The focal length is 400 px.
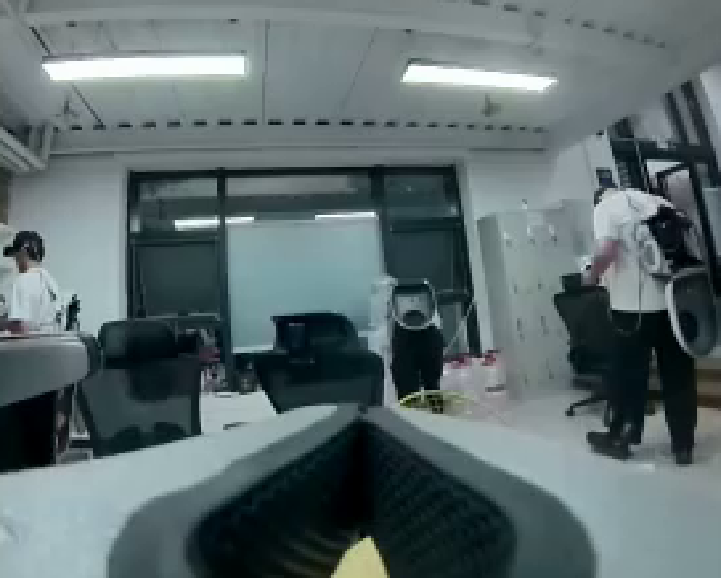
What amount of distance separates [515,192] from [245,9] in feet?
12.445

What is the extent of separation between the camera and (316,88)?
3.236m

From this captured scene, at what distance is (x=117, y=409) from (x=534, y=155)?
5077 millimetres

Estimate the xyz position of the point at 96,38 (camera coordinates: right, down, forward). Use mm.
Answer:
(-1863, -1662, 2124)

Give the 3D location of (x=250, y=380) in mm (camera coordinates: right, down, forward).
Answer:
(-1105, 947, 4047)

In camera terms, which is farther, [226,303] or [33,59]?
[226,303]

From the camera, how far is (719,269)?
5.858m

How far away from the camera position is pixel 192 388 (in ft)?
5.577

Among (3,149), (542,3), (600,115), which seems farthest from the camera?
(600,115)

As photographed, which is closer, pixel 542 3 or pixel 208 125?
pixel 542 3

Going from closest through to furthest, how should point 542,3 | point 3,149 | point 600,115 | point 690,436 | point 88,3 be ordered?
point 88,3 < point 690,436 < point 542,3 < point 3,149 < point 600,115

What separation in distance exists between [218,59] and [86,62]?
0.813m

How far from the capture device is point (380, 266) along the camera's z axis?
445.4 cm

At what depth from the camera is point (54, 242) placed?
10.976 ft

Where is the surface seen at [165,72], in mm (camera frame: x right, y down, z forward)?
(-1223, -1296, 2089)

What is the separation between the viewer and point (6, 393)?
168mm

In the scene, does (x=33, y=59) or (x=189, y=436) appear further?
(x=33, y=59)

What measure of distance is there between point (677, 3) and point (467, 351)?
12.823ft

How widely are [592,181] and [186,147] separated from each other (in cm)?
515.8

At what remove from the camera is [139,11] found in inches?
68.54

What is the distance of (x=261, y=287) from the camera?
412.3cm

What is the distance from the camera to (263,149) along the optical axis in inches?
150.32

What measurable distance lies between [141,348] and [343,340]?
901 mm
